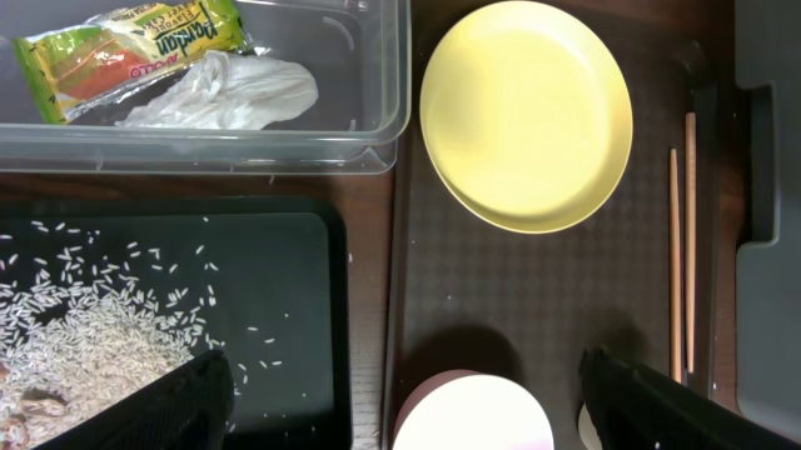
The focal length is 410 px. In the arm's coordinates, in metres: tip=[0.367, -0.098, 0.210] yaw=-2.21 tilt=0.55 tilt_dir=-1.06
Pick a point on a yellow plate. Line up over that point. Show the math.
Yellow plate: pixel (527, 105)
Spot straight below the gripper: (332, 282)
Error right in the image ≈ 0.157 m
Error up in the image ≈ 0.146 m
Image right, in the arm's axes = (cos(yaw), sin(yaw)) = (cos(-2.21), sin(-2.21)) = (-0.597, -0.803)
Image up, in the arm's axes = (-sin(yaw), cos(yaw)) = (0.803, -0.597)
Move = error right * image right + error up * image up = 0.157 * (-0.597, -0.803) + 0.146 * (0.803, -0.597) = (0.024, -0.213) m
Target = tip + move = (0.367, -0.098) + (0.024, -0.213) = (0.391, -0.311) m
Length of the move = sqrt(0.024^2 + (-0.213)^2) = 0.214 m
Lined up before the move (within 0.02 m)? 0.214 >= 0.02, so no
